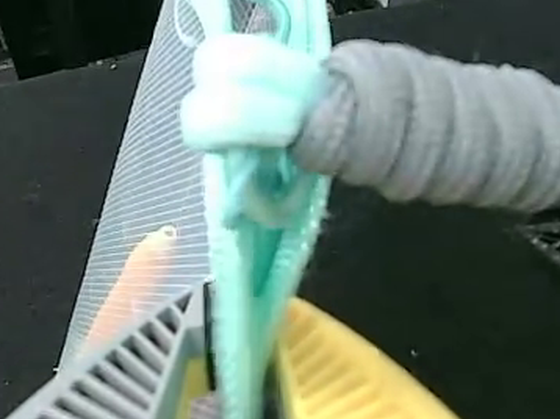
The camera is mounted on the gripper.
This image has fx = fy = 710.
Need depth of the point at (485, 316) from the camera. Give it in metres. Tell me briefly.
It's about 0.323m away.
Need depth of the point at (496, 5) from the camera. Give it in metres. Tell me briefly.
It's about 0.499m away.
Need depth of the point at (412, 225) from the camera. Give it in metres. Tell me briefly.
It's about 0.362m away.
Need depth of the point at (72, 219) from the camera. Give it in metres. Tell me briefly.
It's about 0.374m away.
Need depth of the point at (141, 418) from the camera. Give it in metres. Tell me briefly.
It's about 0.094m away.
Need depth of the point at (357, 305) from the camera. Give it in metres. Tell me briefly.
It's about 0.330m away.
